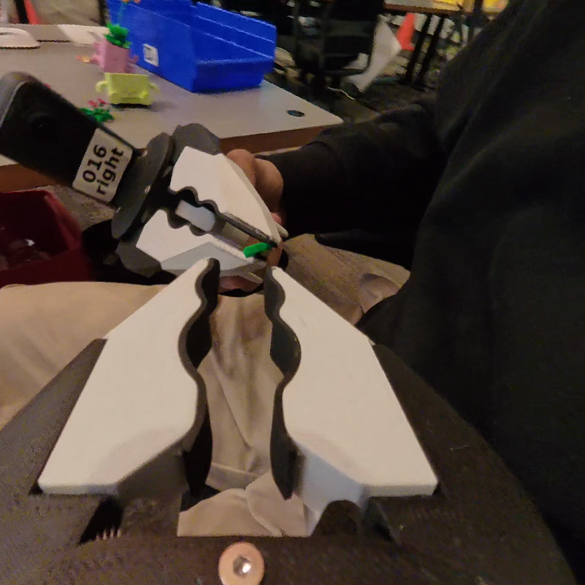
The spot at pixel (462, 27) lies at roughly 4.17 m from the camera.
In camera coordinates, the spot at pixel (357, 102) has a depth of 3.33 m.
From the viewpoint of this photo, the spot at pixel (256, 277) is 0.21 m away.
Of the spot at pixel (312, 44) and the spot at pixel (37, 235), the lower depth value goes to the spot at pixel (37, 235).
